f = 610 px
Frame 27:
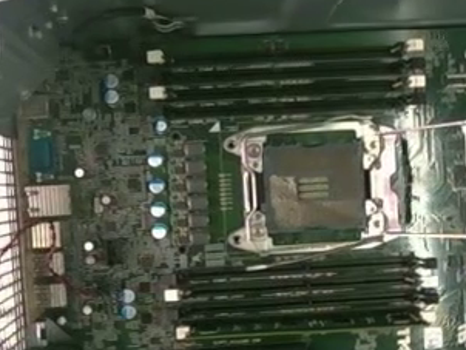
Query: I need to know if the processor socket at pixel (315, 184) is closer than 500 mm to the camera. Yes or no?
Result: Yes
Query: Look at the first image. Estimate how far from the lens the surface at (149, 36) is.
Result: 348 mm, roughly.
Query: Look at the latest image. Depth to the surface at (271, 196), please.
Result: The camera is 356 mm from the surface at (271, 196).
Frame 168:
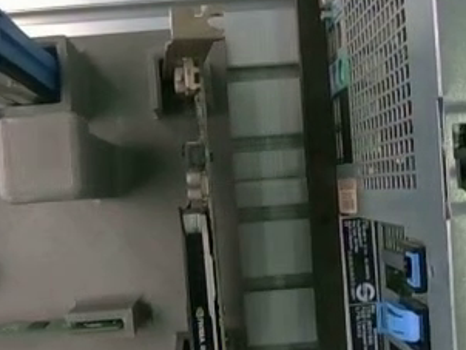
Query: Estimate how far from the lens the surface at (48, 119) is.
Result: About 198 mm.
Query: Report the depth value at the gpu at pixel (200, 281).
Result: It's roughly 262 mm from the lens.
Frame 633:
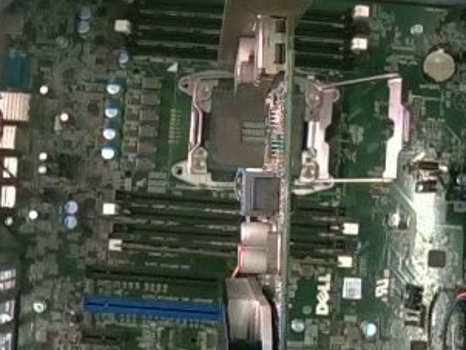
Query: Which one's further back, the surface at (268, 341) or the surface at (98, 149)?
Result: The surface at (98, 149) is the more distant one.
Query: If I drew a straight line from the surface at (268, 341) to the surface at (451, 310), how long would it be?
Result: ~278 mm
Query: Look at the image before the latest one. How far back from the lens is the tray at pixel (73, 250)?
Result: 336 mm or so.
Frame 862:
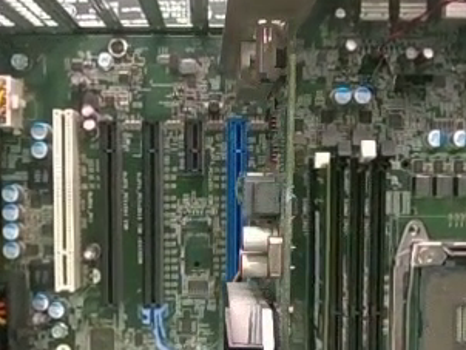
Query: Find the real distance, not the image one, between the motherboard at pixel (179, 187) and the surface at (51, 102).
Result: Around 75 mm, point to point.
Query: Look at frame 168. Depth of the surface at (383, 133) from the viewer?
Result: It's roughly 240 mm from the lens.
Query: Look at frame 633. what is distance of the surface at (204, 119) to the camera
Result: The camera is 389 mm from the surface at (204, 119).
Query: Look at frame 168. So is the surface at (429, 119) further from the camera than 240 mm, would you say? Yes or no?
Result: No
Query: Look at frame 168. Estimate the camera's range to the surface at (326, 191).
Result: That's 329 mm.
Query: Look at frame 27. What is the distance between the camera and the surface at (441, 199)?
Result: Depth: 362 mm.
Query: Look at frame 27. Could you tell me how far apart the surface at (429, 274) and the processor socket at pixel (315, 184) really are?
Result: It comes to 87 mm.
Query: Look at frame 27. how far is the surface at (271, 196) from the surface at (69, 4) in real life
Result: Roughly 155 mm.
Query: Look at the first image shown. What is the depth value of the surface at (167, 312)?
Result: That's 352 mm.
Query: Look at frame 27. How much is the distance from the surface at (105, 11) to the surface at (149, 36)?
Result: It comes to 56 mm.
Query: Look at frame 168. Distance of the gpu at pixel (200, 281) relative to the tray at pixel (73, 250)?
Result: Around 105 mm.
